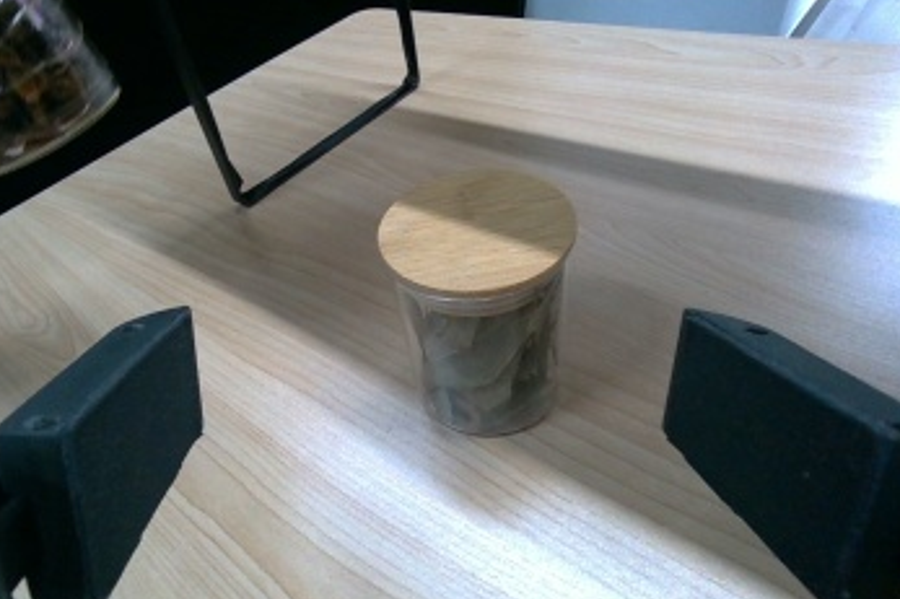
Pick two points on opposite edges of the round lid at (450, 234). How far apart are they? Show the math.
True size ≈ 6.5 cm
Opposite edges: (379, 234), (574, 234)
Apparent size = 574 - 379 = 195 px
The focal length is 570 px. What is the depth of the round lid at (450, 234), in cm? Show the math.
Distance from the camera = focal length × true size / apparent size = 570 × 6.5 / 195 = 19.0 cm
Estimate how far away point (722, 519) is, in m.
0.190
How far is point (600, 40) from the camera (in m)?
0.478
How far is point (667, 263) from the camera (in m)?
0.279
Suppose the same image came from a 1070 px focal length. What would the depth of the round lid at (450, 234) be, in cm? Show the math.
Distance from the camera = focal length × true size / apparent size = 1070 × 6.5 / 195 = 35.7 cm
